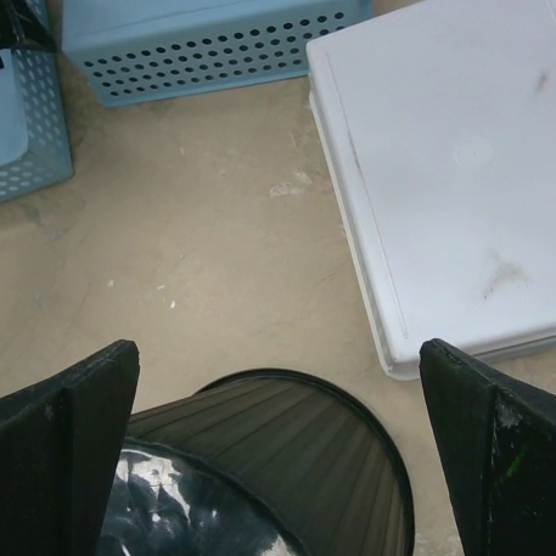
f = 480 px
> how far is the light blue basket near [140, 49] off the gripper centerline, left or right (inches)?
Something like 5.0 inches to the left.
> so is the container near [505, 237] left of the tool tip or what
no
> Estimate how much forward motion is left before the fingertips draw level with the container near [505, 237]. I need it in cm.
Approximately 15.6 centimetres.
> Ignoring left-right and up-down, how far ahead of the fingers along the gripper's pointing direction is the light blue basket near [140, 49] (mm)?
Close to 364 millimetres.
